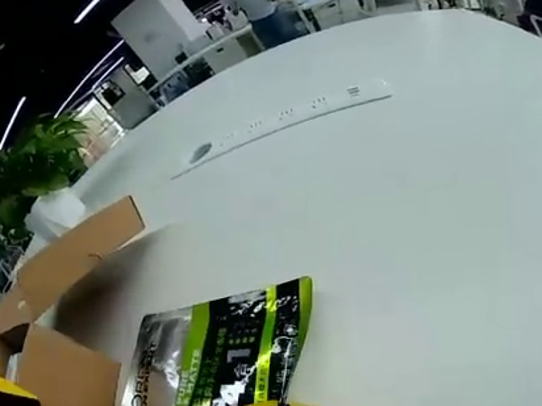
Is the camera closer to pixel 328,237 than to pixel 92,301? Return a boolean. -> True
Which has the larger depth value, pixel 367,326 or pixel 392,126? Reply in plain English. -> That's pixel 392,126.
How far is pixel 416,137 from me, looking through this camera? Reply in plain English. -> Estimated at 199 millimeters.
What distance separates pixel 213,255 from the camera? Reply in plain English. -> Somewhere near 210 millimeters.
how far apart pixel 328,237 and pixel 392,126
Reply in plain English. -> Approximately 126 millimeters.
Taking depth into account, what's the distance between pixel 92,301 and pixel 179,92? Reply in plain English. -> Somewhere around 4110 millimeters.
How far from the camera would you say pixel 179,92 is? Reply in plain English. -> Somewhere near 3783 millimeters.
Give the 3D distance separating pixel 416,137 and pixel 367,326. Reply in plain English. -> That's roughly 157 millimeters.
